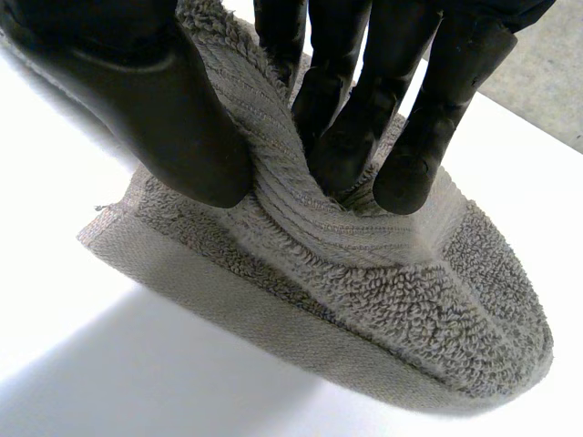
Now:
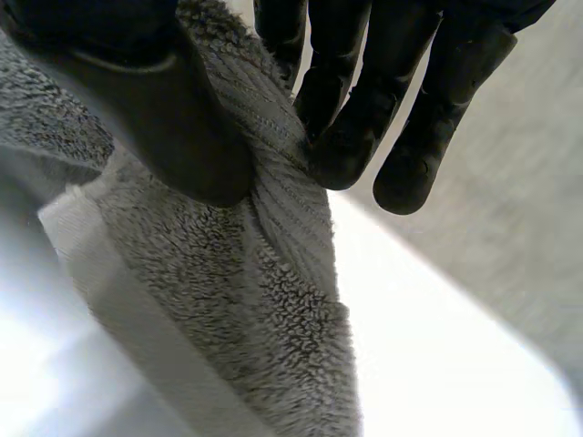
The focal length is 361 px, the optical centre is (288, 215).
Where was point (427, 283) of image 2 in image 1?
[553, 154]
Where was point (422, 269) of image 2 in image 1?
[544, 141]
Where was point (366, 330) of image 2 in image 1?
[494, 199]
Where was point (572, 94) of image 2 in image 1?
out of view
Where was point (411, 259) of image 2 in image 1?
[529, 131]
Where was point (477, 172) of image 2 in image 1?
out of view
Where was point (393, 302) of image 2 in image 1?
[518, 173]
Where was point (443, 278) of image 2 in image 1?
[570, 149]
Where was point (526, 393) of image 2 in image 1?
out of view
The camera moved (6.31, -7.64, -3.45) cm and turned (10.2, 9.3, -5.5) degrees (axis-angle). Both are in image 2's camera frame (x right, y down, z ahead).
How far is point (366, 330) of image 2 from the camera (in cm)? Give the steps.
In image 1: (494, 199)
Lens distortion: small
Without the rotation = (494, 199) rotated by (-10.2, -9.3, 5.5) degrees = (422, 278)
Parallax in x = 422 - 366 = 56 px
Pixels from centre = 422 - 288 = 134 px
Depth = (focal length × move right - pixels from centre × move ahead) / parallax = (361 × 6.31 - 134 × (-3.45)) / 56 = (2277.91 - (-462.3)) / 56 = 2740.21 / 56 = 48.9 cm
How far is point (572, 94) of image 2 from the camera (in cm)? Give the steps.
In image 1: out of view, so can't triangulate
Depth ≈ 53.5 cm
